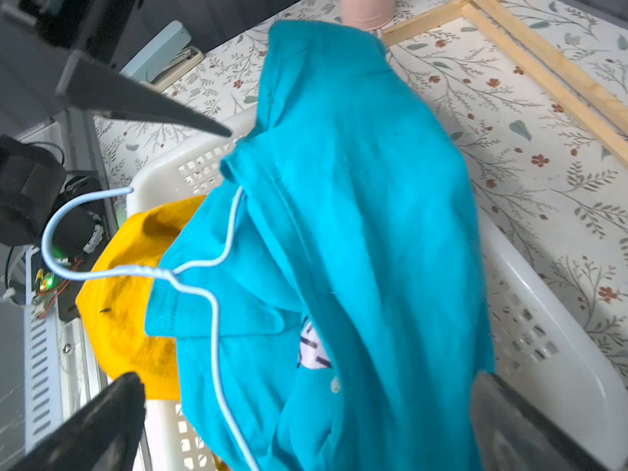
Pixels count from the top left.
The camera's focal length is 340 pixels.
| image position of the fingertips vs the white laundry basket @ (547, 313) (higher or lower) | lower |
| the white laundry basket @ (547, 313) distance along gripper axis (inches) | 3.8 |
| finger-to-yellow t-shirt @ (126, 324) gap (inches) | 8.0 |
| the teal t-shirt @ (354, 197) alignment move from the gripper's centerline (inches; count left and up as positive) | (-0.9, 0.3) |
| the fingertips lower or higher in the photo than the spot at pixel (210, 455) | higher |
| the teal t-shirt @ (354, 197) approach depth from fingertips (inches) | 4.1 |
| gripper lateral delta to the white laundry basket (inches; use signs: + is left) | -5.7 |
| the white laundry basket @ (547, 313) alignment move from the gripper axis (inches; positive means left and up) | (-5.7, -2.4) |
